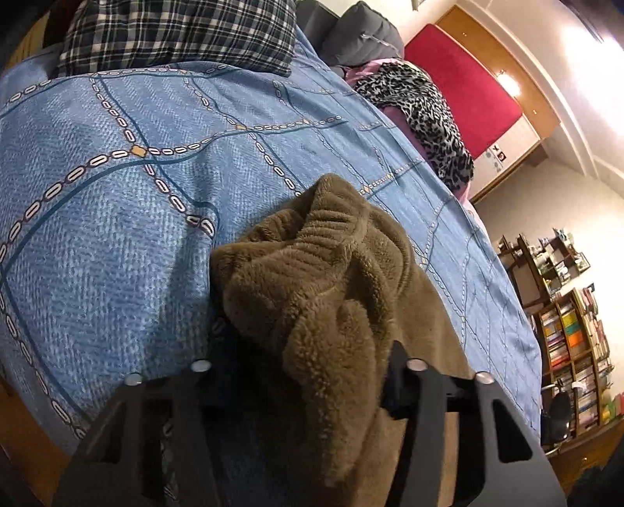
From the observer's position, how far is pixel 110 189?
8.9 centimetres

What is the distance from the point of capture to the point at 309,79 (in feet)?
1.51

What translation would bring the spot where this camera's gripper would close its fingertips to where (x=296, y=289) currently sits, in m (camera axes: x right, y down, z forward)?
(-0.004, -0.024, -0.046)

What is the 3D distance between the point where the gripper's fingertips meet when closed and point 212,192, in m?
0.10

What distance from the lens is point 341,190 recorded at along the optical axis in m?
0.15

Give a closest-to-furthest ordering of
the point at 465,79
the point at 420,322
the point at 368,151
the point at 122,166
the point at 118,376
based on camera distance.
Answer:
the point at 118,376
the point at 122,166
the point at 420,322
the point at 368,151
the point at 465,79

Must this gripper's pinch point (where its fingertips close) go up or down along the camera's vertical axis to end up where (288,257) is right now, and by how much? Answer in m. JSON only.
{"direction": "up", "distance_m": 0.035}

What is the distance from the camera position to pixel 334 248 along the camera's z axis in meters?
0.10

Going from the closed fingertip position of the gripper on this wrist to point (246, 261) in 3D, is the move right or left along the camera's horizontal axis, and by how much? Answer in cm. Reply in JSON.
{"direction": "left", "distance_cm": 2.8}

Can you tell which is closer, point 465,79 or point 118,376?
point 118,376

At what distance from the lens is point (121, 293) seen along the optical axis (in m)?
0.08

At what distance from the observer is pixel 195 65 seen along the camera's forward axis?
207 millimetres

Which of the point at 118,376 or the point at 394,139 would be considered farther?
the point at 394,139

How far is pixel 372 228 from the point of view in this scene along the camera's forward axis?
13.6cm

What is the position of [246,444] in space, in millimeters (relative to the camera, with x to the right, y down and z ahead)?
(-29, 87, 85)

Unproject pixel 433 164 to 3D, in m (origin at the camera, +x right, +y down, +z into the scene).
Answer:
(0.528, -0.398, 0.869)

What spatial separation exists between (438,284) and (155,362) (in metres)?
0.35

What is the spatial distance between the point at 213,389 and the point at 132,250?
7.3 centimetres

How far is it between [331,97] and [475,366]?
24.31 inches

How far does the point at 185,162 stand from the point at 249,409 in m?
0.16

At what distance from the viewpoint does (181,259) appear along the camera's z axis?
107 mm

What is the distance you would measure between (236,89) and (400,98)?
89.4 cm

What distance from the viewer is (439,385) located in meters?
0.06

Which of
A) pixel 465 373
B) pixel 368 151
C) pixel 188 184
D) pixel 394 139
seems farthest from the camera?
pixel 394 139

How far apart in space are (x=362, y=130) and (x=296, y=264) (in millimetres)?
479

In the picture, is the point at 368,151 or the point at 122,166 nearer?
the point at 122,166

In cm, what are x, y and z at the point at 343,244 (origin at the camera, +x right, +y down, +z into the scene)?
(1.5, -0.6, 10.7)
